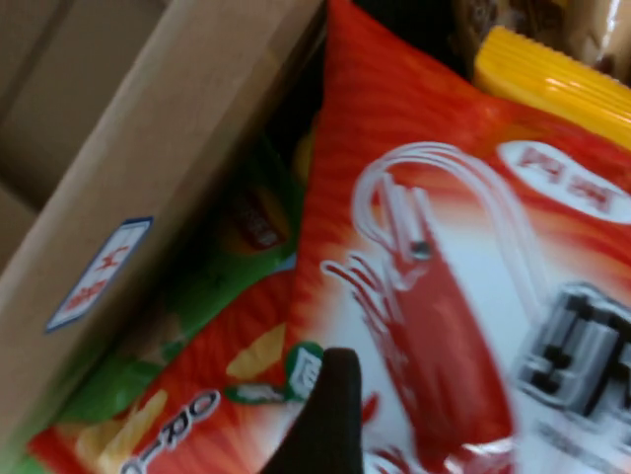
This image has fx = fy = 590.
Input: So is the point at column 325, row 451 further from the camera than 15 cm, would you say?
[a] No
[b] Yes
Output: a
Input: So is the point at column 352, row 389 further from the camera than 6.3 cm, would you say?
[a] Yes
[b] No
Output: a
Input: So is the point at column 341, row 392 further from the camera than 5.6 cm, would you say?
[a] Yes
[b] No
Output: a
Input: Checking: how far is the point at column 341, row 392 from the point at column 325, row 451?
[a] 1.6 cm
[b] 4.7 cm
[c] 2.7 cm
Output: a
